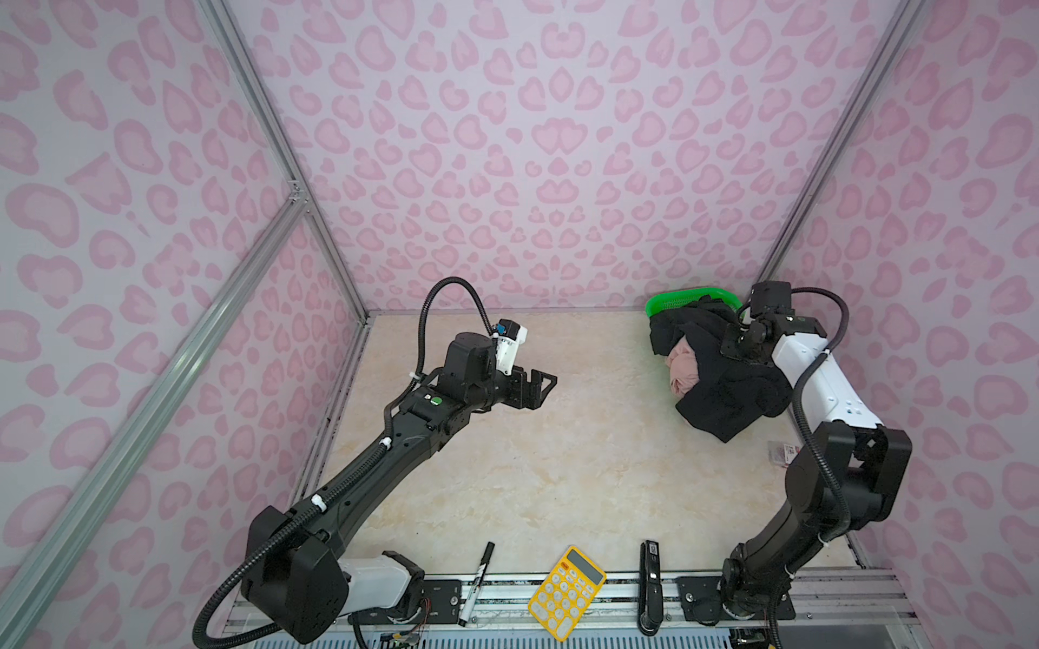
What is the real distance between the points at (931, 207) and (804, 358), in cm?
43.0
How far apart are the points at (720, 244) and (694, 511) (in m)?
0.691
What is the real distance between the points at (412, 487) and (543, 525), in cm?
30.0
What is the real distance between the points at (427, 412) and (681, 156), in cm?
80.3
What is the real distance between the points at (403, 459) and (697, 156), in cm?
88.8
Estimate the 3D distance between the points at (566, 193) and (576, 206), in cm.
4.3
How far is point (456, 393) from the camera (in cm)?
60.0
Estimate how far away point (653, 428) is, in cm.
98.2
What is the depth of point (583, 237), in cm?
108.3
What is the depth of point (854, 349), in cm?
86.5
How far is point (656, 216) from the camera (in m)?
1.030
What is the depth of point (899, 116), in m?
0.753
